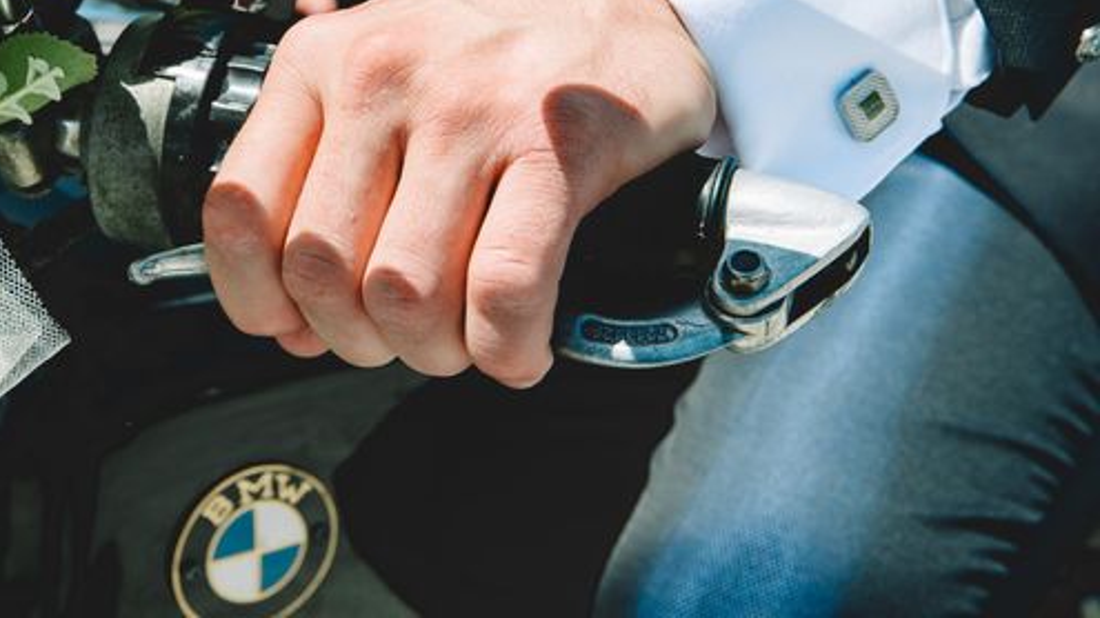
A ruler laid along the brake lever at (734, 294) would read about 18.6 cm.
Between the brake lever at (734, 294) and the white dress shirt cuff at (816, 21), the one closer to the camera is the brake lever.
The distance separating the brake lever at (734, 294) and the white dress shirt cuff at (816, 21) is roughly 14.6 cm.
